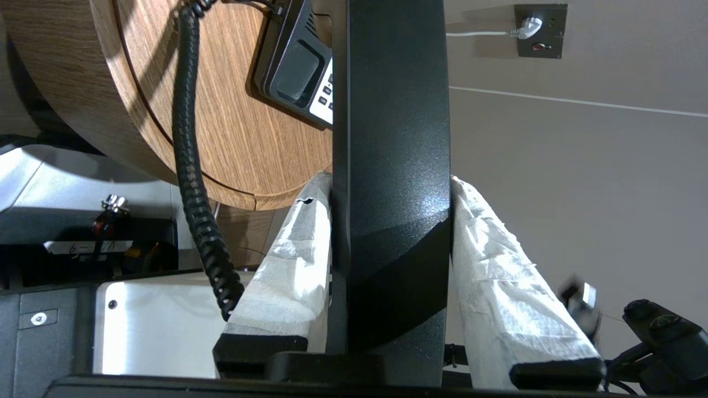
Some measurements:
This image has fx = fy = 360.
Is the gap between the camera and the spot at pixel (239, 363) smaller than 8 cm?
yes

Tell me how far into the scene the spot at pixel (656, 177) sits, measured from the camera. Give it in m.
The spot at pixel (656, 177) sits about 0.801 m away.

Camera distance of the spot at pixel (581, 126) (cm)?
I'd estimate 88.9 cm.

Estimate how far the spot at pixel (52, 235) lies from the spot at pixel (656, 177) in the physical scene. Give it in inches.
That's roughly 45.3 in.

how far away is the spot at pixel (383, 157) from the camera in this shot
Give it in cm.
9.5 cm or so.

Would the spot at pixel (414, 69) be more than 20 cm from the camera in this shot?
no

